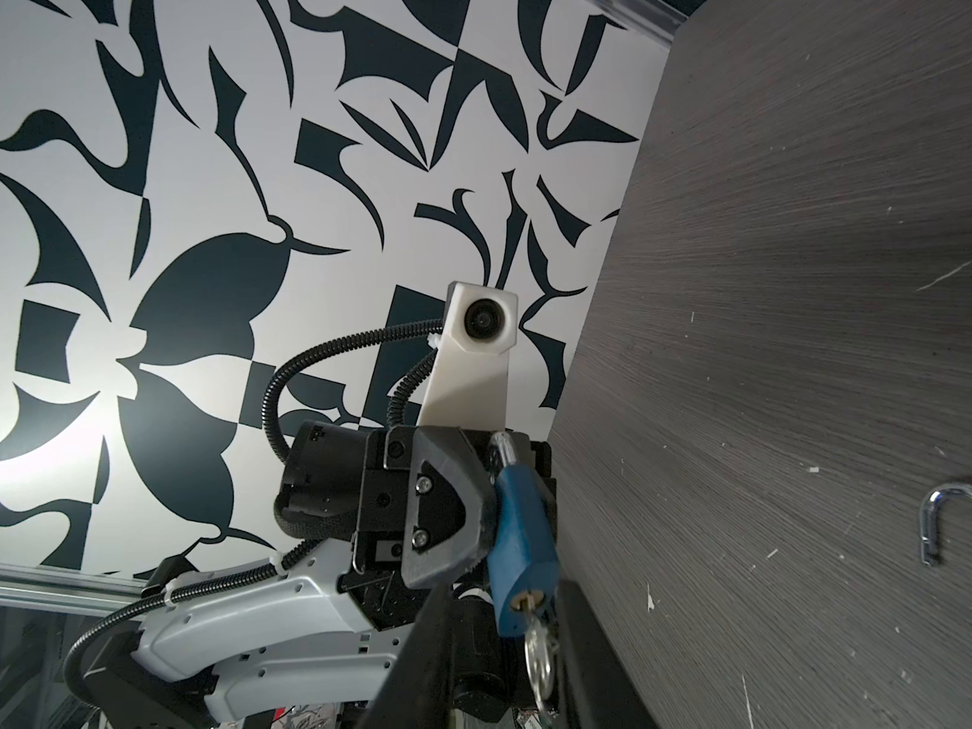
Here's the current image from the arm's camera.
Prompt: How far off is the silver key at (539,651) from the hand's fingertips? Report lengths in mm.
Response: Roughly 27 millimeters.

